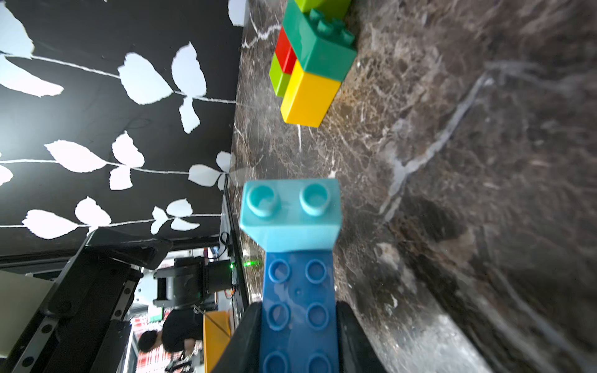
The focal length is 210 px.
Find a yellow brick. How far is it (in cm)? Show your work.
Pixel: (312, 91)
Edges: (292, 123), (317, 75)
Apparent span = sqrt((317 - 292)**2 + (123 - 75)**2) = 54 px
Real span ~ 3.7 cm
Distance from the camera = focal length * real span / apparent span = 210 * 3.7 / 54 = 14.4 cm
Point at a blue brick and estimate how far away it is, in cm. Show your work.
Pixel: (299, 333)
Edges: (262, 311), (335, 311)
Apparent span = 335 - 262 = 73 px
Real span ~ 2.9 cm
Distance from the camera = focal length * real span / apparent span = 210 * 2.9 / 73 = 8.3 cm
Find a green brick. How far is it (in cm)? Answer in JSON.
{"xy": [320, 39], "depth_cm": 12.2}
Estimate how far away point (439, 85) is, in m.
0.091
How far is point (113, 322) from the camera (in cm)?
19.7
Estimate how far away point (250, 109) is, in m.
0.382
